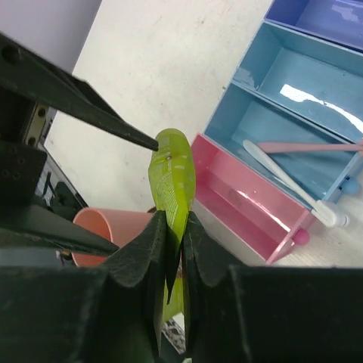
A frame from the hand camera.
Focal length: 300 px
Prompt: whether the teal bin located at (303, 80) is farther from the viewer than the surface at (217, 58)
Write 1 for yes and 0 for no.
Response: 0

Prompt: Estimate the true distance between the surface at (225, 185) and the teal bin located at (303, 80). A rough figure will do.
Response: Approximately 17 cm.

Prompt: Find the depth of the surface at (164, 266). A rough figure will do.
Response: That's 11 cm.

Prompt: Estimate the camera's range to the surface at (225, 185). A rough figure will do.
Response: Roughly 43 cm.

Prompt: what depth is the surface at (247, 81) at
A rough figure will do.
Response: Somewhere near 38 cm.

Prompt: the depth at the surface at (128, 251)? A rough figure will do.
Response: The depth is 9 cm.

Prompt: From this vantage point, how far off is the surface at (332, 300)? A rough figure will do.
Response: It's 3 cm away.

